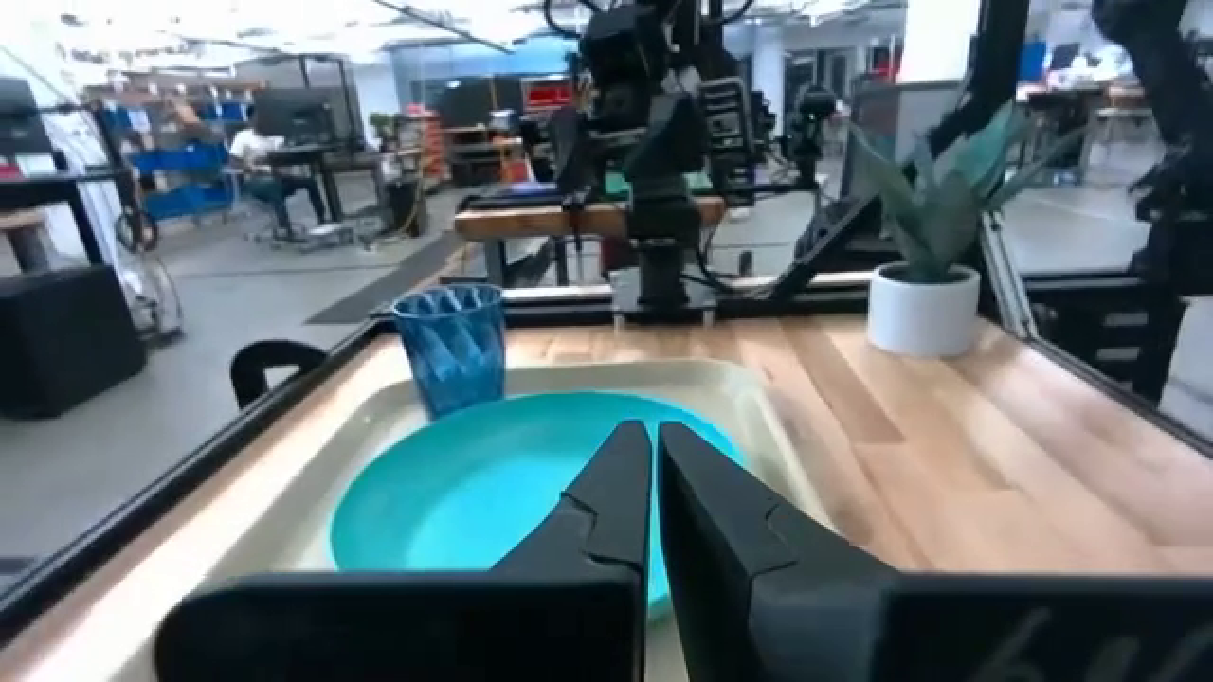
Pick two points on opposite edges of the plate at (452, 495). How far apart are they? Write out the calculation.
Physical size ≈ 24.2 cm
Edge pixels: (330, 547), (677, 407)
Size in the image = √((677 - 330)² + (547 - 407)²) = 374 px
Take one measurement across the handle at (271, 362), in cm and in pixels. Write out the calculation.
Physical size ≈ 8.7 cm
Edge pixels: (232, 384), (303, 344)
Size in the image = √((303 - 232)² + (384 - 344)²) = 81 px
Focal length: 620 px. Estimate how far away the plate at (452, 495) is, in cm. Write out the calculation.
Depth = focal length · physical size / size in the image = 620 · 24.2 / 374 = 40.1 cm
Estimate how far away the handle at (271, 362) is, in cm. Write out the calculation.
Depth = focal length · physical size / size in the image = 620 · 8.7 / 81 = 66.6 cm
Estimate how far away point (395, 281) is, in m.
4.389
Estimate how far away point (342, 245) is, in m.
5.343
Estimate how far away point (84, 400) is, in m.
2.837
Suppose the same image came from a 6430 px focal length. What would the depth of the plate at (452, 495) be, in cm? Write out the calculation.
Depth = focal length · physical size / size in the image = 6430 · 24.2 / 374 = 416.1 cm
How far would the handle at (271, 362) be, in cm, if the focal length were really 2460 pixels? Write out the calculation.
Depth = focal length · physical size / size in the image = 2460 · 8.7 / 81 = 264.2 cm
